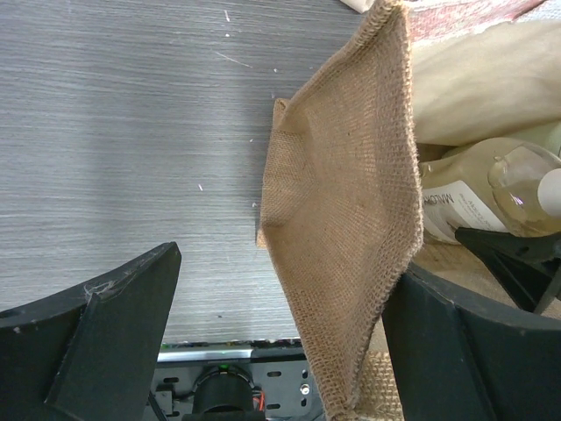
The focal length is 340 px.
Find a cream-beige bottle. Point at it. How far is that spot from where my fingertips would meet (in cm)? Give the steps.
Where the fingertips would meet: at (275, 251), depth ≈ 14.9 cm
Cream-beige bottle: at (501, 184), depth ≈ 23.0 cm
Ahead = object depth - fingertip depth = 23.0 - 14.9 = 8.1 cm
Right of the fingertips ≈ 15.2 cm
Down from the fingertips ≈ -3.6 cm
Distance = √(ahead² + right² + down²) = √(8.1² + 15.2² + (-3.6)²) = 17.6 cm
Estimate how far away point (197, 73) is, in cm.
32.9
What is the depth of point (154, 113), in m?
0.329
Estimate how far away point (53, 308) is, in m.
0.077
